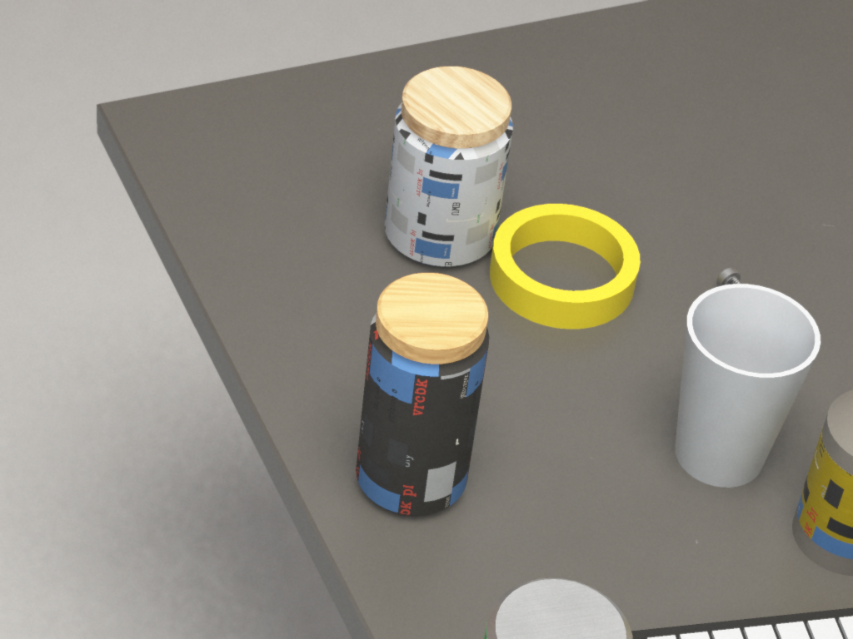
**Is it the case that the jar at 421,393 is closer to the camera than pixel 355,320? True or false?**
True.

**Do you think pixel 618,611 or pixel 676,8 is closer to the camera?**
pixel 618,611

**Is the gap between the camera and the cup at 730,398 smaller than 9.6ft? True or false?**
True.

